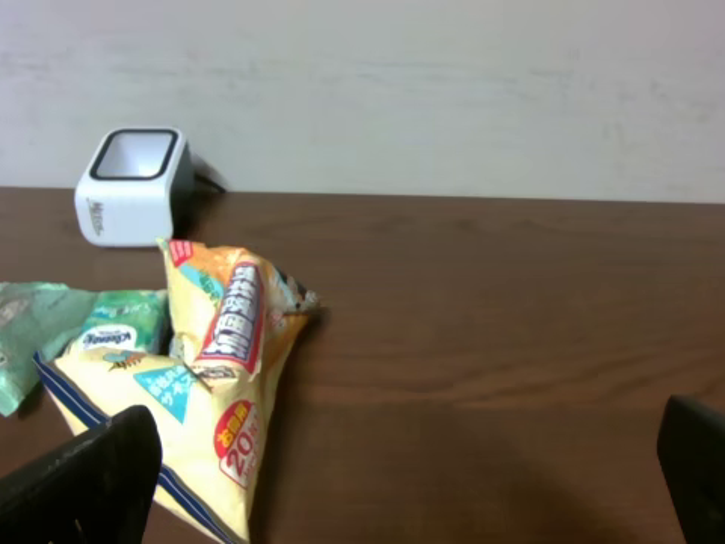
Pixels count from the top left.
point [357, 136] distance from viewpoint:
56.9 centimetres
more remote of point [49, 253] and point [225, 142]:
Point [225, 142]
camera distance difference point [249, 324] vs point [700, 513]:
19.3 centimetres
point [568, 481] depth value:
26.2 centimetres
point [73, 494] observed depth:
7.3 centimetres
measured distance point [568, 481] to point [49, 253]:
49.2 centimetres
